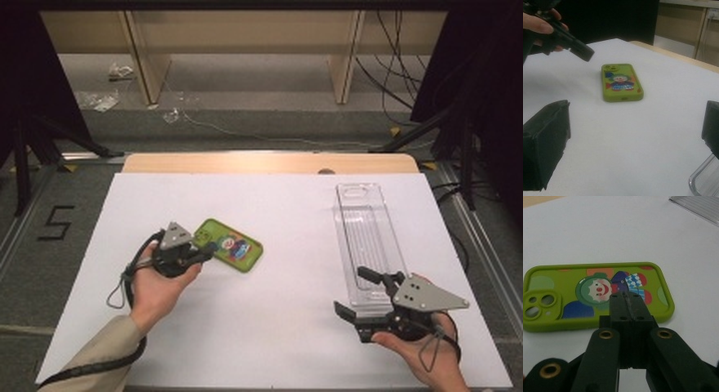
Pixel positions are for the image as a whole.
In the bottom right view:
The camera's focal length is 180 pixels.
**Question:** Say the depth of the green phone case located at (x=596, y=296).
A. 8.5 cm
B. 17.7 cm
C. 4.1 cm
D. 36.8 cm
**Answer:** B

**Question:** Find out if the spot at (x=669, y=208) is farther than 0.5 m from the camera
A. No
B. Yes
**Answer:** A

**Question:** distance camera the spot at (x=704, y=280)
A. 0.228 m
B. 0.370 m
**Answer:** A

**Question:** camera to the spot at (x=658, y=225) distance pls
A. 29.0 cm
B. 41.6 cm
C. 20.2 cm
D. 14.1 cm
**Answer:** A

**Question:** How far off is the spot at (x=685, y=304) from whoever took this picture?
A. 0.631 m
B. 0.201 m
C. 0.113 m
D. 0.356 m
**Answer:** B

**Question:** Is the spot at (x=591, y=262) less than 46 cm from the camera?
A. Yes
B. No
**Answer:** A

